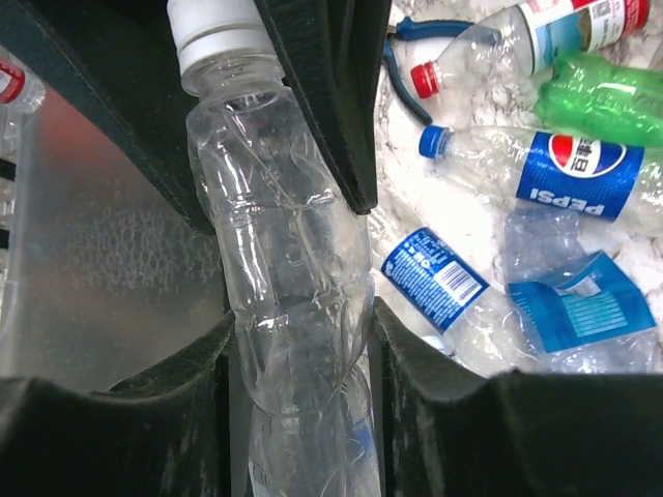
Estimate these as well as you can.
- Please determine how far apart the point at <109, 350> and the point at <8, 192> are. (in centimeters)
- 35.5 centimeters
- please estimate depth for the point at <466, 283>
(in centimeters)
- 31.9 centimeters
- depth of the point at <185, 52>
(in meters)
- 0.111 meters
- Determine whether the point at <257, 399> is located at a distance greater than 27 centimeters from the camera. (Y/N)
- N
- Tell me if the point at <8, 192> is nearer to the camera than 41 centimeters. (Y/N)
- N
